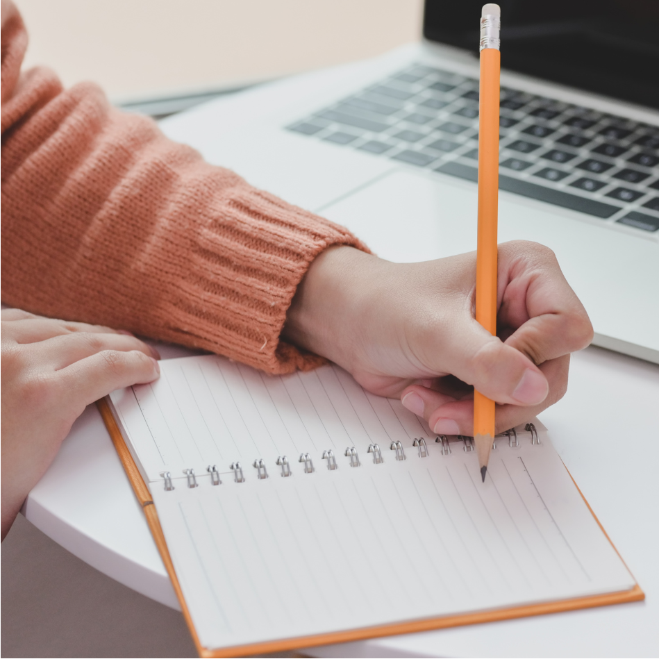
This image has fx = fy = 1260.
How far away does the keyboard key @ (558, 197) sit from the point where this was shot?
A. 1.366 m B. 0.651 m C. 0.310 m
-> B. 0.651 m
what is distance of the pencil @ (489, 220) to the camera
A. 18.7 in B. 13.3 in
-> A. 18.7 in
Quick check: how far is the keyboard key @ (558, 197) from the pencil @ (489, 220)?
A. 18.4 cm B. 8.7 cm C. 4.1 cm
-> A. 18.4 cm
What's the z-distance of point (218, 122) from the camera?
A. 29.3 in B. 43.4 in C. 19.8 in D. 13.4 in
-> A. 29.3 in
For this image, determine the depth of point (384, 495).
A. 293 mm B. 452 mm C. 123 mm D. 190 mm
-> B. 452 mm
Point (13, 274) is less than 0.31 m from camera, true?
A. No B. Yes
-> A. No
